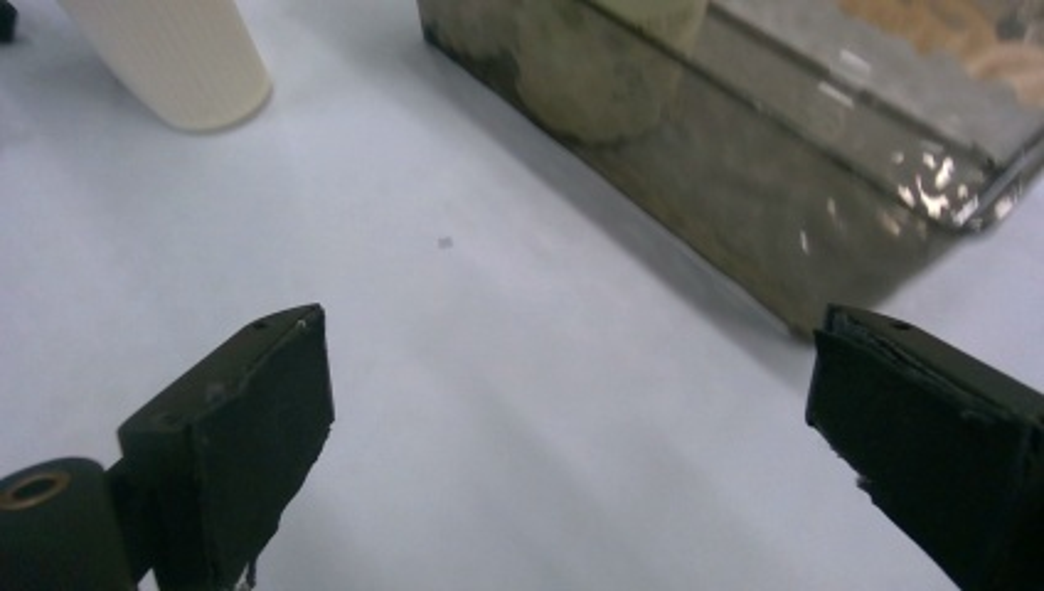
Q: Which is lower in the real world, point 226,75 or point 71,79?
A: point 71,79
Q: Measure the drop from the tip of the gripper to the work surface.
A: 8.6 cm
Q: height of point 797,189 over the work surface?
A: 6.1 cm
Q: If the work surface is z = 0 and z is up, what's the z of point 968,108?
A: 1.6 cm
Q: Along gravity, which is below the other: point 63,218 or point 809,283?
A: point 63,218
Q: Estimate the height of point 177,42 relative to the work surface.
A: 4.6 cm
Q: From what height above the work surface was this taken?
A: 18.7 cm
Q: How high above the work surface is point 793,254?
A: 3.7 cm
